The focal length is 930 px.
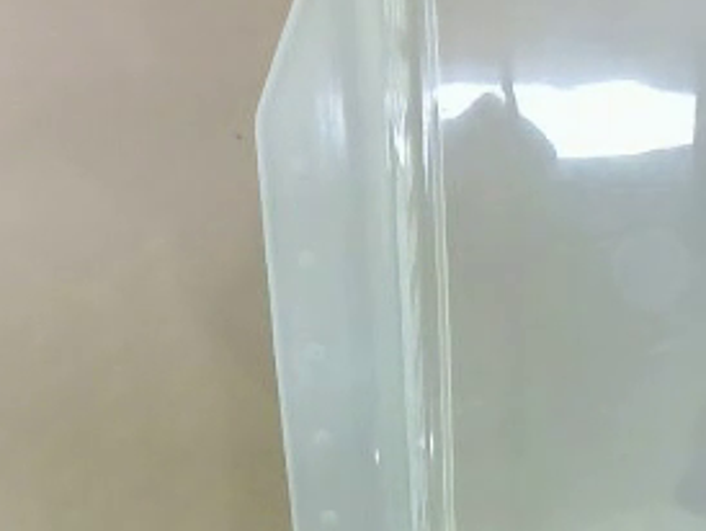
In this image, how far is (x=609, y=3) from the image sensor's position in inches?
7.80

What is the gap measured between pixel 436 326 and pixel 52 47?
0.11 metres

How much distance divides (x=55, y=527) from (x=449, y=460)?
0.342ft

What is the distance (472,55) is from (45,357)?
12.3 cm

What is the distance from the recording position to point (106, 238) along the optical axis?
0.21 m

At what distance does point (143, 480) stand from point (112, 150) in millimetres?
80

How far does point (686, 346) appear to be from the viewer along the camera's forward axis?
8.33 inches

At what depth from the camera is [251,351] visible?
21.0cm

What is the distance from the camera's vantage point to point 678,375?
0.21 metres

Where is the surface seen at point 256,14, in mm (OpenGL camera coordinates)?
(-20, 54, -194)

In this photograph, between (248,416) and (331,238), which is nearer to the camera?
(331,238)

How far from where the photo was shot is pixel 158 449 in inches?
8.63

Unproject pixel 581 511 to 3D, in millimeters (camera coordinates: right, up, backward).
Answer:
(57, -60, -221)

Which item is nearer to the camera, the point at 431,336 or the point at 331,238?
the point at 331,238

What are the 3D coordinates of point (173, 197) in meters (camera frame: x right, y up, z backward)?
(-0.040, 0.016, -0.205)

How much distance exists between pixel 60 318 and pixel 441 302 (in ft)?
0.29

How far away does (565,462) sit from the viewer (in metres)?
0.22

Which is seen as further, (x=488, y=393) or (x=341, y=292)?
(x=488, y=393)

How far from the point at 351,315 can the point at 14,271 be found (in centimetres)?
14.0

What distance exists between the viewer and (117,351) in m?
0.21

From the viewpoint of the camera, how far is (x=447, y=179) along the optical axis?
208 millimetres
